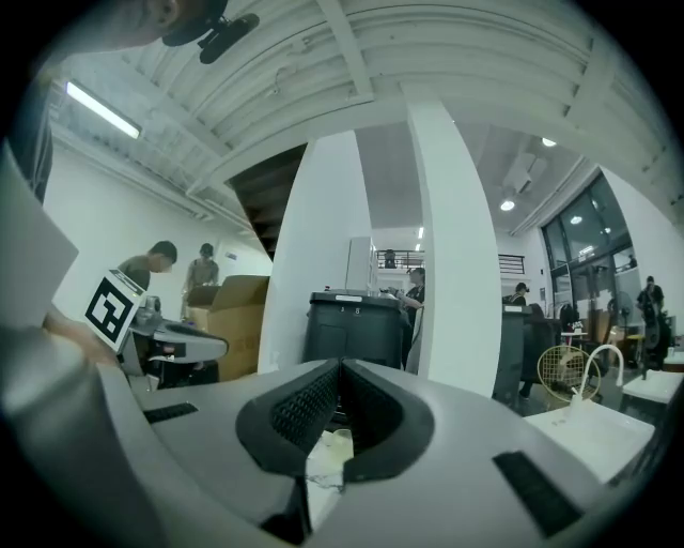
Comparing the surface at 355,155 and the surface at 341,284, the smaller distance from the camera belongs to the surface at 341,284.
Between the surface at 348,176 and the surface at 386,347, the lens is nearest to the surface at 386,347.
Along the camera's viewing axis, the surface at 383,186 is 15.0 feet out.
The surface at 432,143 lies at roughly 1.8 feet from the camera.
